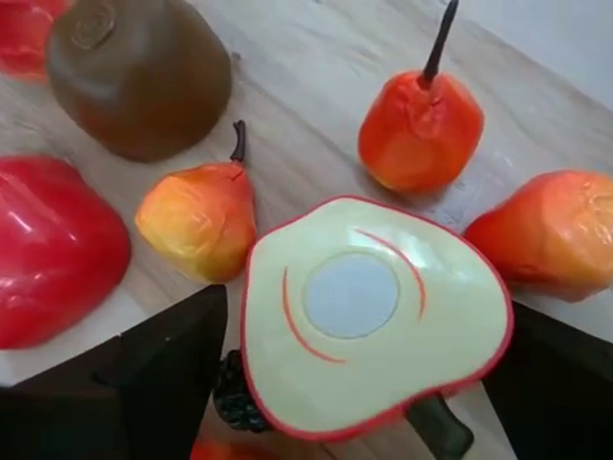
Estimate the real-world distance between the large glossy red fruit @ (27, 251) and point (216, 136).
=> 0.063 m
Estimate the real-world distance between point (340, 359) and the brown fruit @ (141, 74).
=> 0.088 m
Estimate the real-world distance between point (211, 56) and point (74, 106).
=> 0.041 m
